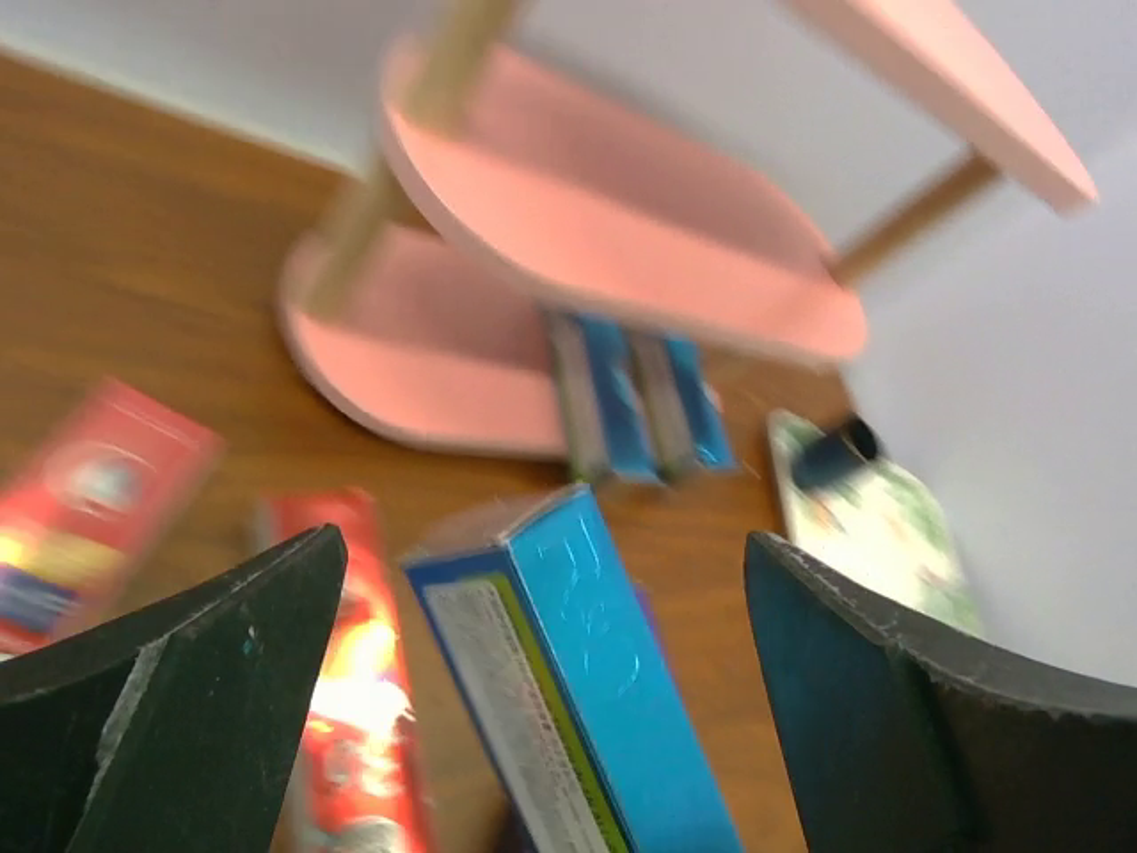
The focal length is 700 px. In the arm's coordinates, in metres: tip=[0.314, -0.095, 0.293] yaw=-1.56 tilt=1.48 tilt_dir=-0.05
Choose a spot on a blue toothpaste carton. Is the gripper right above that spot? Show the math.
Blue toothpaste carton: at (523, 587)
Going straight down, the gripper lands at: (250, 758)
Error right in the picture ≈ 0.016 m
Error up in the picture ≈ 0.008 m
Picture right, in the arm's axes = (cos(yaw), sin(yaw)) = (cos(-1.56), sin(-1.56)) = (0.011, -1.000)
Picture up, in the arm's axes = (-sin(yaw), cos(yaw)) = (1.000, 0.011)
Move = error right × picture right + error up × picture up = 0.016 × (0.011, -1.000) + 0.008 × (1.000, 0.011) = (0.008, -0.016) m
New position = tip + move = (0.314, -0.095) + (0.008, -0.016) = (0.322, -0.111) m
Length of the move = √(0.008² + (-0.016)²) = 0.018 m
Lined up (within 0.02 m)? 0.018 < 0.02, so yes
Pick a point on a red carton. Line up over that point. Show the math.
Red carton: at (125, 462)
Going straight down, the gripper lands at: (250, 758)
Error right in the picture ≈ -0.097 m
Error up in the picture ≈ 0.115 m
Picture right, in the arm's axes = (cos(yaw), sin(yaw)) = (cos(-1.56), sin(-1.56)) = (0.011, -1.000)
Picture up, in the arm's axes = (-sin(yaw), cos(yaw)) = (1.000, 0.011)
Move = error right × picture right + error up × picture up = -0.097 × (0.011, -1.000) + 0.115 × (1.000, 0.011) = (0.114, 0.098) m
New position = tip + move = (0.314, -0.095) + (0.114, 0.098) = (0.428, 0.003) m
Length of the move = √(0.114² + 0.098²) = 0.150 m
Lined up already (within 0.02 m)? 0.150 ≥ 0.02, so no
